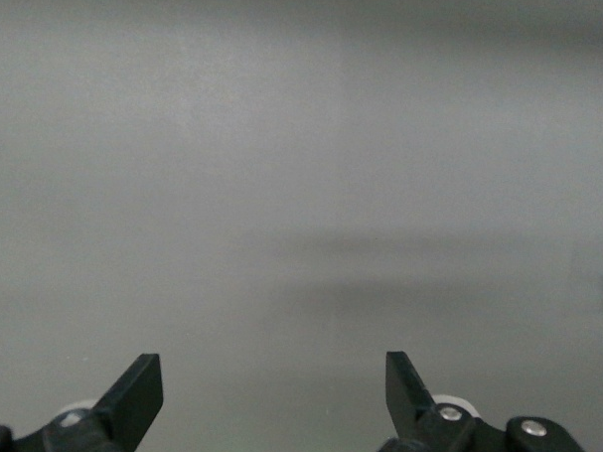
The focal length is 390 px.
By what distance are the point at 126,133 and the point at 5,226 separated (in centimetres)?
22.2

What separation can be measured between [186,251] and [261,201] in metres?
0.133

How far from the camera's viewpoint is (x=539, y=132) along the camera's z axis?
1.801 feet

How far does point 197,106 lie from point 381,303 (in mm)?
391

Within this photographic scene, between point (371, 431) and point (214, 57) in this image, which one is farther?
point (371, 431)

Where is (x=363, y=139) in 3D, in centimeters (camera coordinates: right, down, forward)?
(8.6, -12.0, 53.9)

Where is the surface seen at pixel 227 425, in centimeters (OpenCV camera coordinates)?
(-12.0, 32.6, 62.0)

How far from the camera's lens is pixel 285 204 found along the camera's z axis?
0.551m

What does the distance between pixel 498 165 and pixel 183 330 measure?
526 mm

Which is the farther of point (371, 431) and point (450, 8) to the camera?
point (371, 431)

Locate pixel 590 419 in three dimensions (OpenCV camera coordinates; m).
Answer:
(0.494, 0.331, 0.652)

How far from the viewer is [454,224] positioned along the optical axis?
57.0 cm

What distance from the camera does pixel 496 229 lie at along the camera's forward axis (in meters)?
0.575

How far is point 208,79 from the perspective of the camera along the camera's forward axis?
0.512 m

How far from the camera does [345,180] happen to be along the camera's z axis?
0.549 metres

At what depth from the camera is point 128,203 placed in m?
0.540

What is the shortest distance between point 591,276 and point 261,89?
0.577m

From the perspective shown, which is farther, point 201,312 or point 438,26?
point 201,312

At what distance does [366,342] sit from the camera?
1.973 ft

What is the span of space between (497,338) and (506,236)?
0.547ft

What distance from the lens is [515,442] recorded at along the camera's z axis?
0.307ft
